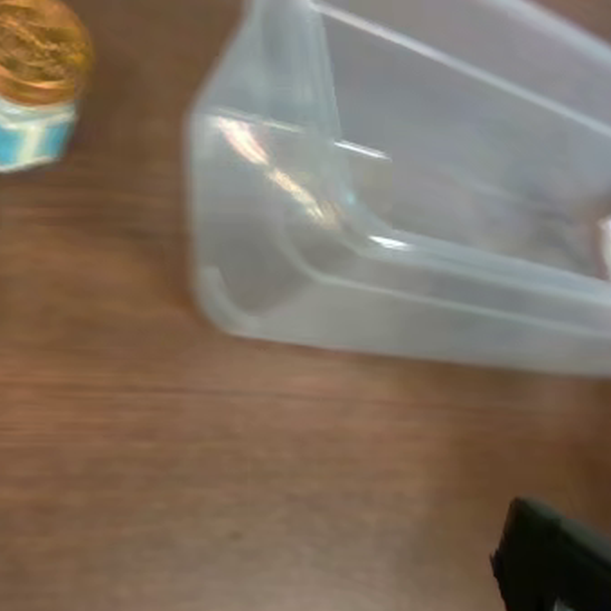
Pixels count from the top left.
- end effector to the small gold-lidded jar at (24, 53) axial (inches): 4.9
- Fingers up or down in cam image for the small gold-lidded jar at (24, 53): up
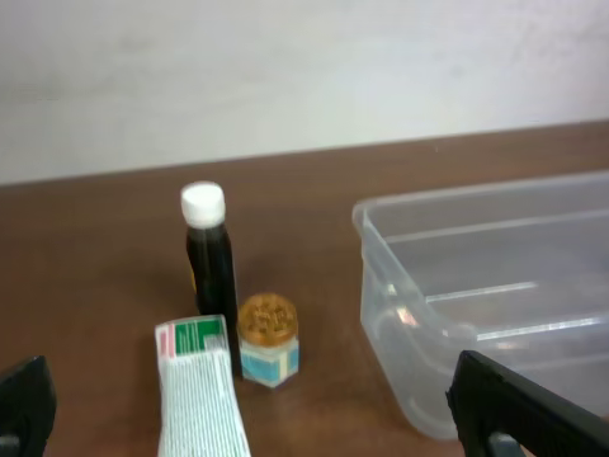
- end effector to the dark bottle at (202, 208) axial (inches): 7.3
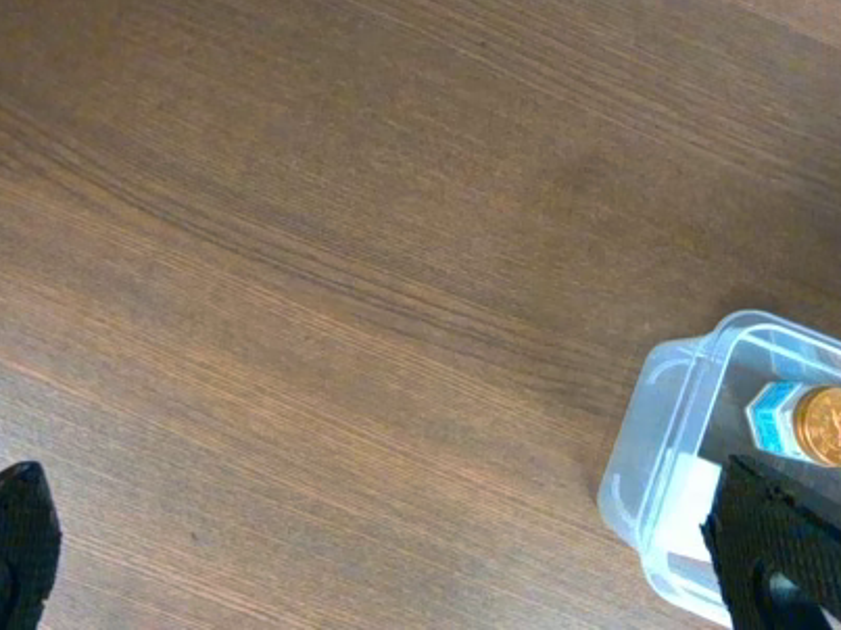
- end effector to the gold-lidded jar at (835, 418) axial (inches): 7.8
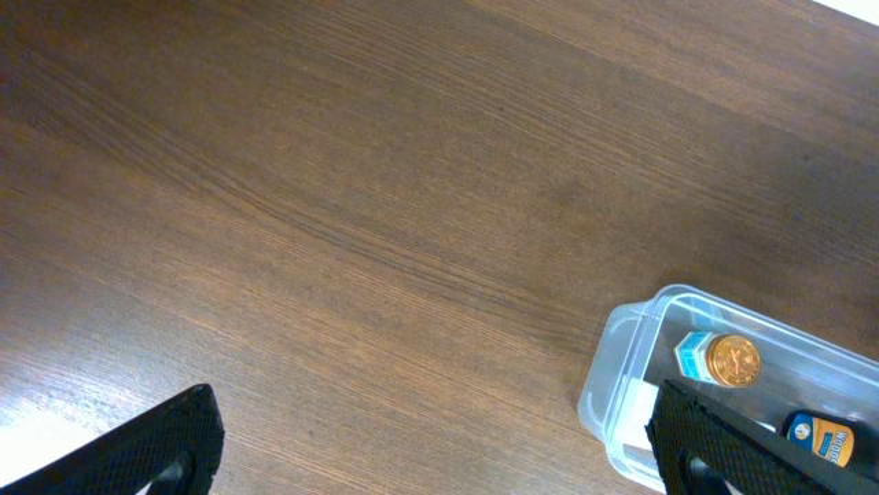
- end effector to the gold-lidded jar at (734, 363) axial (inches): 7.7
